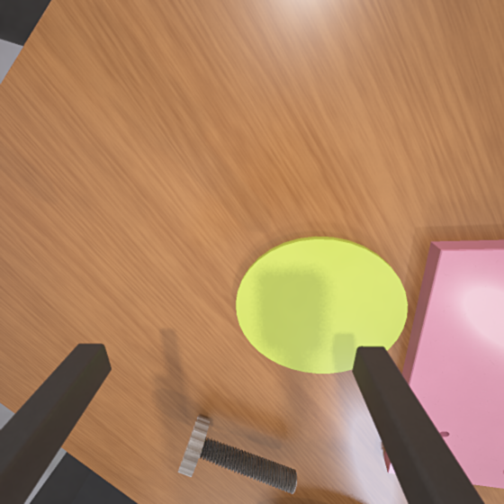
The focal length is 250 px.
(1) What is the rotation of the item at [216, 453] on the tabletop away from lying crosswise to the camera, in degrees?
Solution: 18°.
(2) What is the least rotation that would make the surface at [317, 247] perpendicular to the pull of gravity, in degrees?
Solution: 0°.
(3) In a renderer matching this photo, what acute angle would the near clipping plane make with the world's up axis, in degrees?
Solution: 63°.
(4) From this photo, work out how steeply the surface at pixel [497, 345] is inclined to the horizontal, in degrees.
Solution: 0°.
